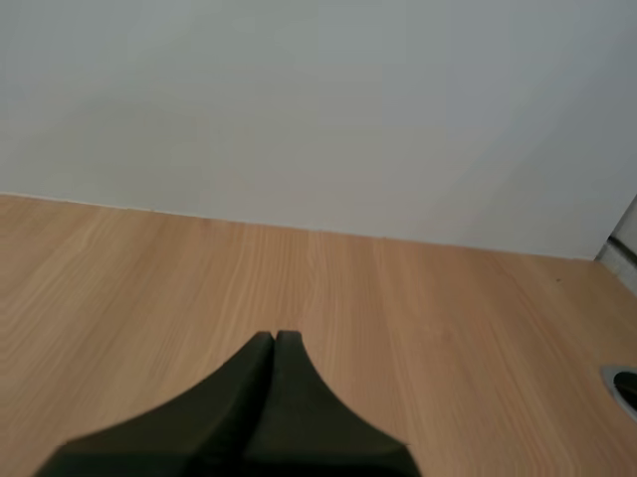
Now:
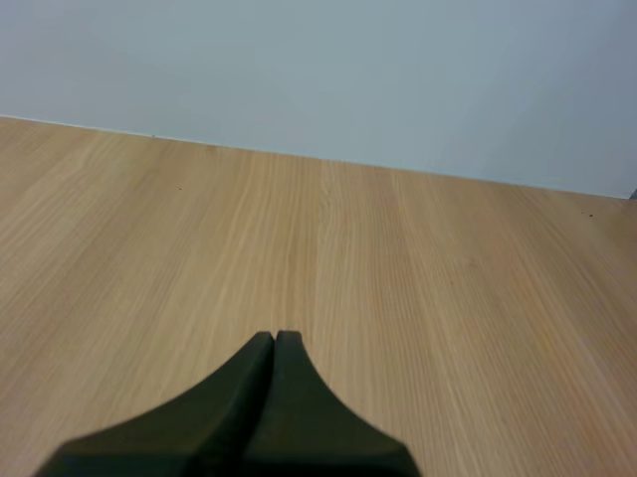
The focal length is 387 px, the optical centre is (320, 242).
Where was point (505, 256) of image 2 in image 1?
[477, 326]
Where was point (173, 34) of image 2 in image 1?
[173, 125]
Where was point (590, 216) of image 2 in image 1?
[558, 280]
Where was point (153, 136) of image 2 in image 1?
[152, 210]
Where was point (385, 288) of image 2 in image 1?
[365, 364]
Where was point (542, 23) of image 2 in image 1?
[501, 115]
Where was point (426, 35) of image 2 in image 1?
[399, 125]
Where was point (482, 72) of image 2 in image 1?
[451, 154]
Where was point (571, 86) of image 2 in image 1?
[532, 166]
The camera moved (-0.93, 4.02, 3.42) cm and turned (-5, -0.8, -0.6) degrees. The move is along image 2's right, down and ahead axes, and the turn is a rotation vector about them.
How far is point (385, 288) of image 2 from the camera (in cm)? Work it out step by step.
In image 1: (365, 364)
Lens distortion: small
With the camera's turn undone = (365, 364) rotated by (5, 0.8, 0.6) degrees = (368, 328)
Disparity in y = 328 − 288 = 40 px
Pixels from centre = 328 − 242 = 86 px
Depth = (focal length × move down − pixels from centre × move ahead) / disparity = (387 × 4.02 − 86 × 3.42) / 40 = (1555.74 − 294.12) / 40 = 1261.62 / 40 = 31.5 cm
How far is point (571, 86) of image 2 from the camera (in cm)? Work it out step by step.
In image 1: (532, 166)
Lens distortion: small
With the camera's turn undone = (532, 166) rotated by (5, 0.8, 0.6) degrees = (545, 132)
Disparity in y = 132 − 86 = 46 px
Pixels from centre = 132 − 242 = -110 px
Depth = (focal length × move down − pixels from centre × move ahead) / disparity = (387 × 4.02 − (-110) × 3.42) / 46 = (1555.74 − (-376.2)) / 46 = 1931.94 / 46 = 42.0 cm
